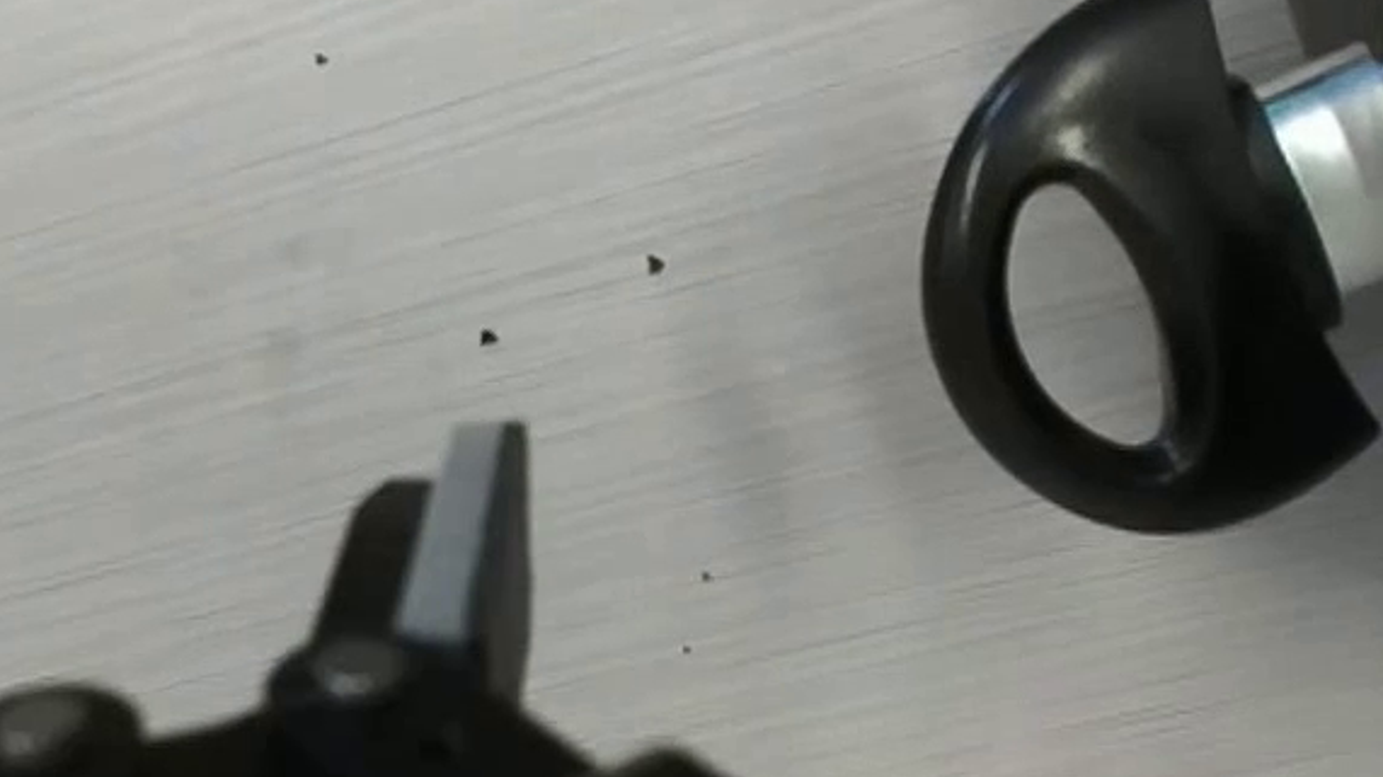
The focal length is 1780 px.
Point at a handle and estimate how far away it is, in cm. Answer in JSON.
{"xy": [1195, 180], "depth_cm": 24.7}
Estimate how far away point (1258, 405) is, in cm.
25.7
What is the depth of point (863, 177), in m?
0.368
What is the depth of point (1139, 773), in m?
0.411
